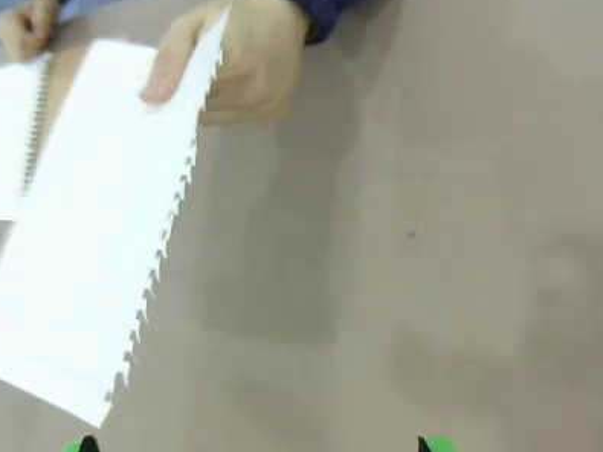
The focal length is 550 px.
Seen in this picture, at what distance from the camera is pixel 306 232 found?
42.3 centimetres

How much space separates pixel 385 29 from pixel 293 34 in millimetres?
106

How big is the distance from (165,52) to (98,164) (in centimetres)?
7.4

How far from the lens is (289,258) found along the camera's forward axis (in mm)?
426

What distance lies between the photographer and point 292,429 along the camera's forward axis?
1.333 feet

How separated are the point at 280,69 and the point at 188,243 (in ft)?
0.653

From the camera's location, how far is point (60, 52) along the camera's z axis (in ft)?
1.973

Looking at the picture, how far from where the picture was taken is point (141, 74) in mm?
314

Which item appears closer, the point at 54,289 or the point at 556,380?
the point at 54,289

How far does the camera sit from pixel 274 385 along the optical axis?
0.419 metres

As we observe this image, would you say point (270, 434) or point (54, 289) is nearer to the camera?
point (54, 289)

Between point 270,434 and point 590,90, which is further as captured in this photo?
point 270,434

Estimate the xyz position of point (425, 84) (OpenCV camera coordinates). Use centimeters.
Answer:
(9.0, -10.4, 39.3)

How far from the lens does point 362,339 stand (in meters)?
0.390

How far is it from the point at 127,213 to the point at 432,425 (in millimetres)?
245

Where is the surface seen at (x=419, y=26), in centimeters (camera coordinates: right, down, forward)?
(9.0, -15.3, 40.1)

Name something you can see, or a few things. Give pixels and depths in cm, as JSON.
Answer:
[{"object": "paper", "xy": [92, 237], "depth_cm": 26.9}]

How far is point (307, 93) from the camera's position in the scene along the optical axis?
43.7 cm
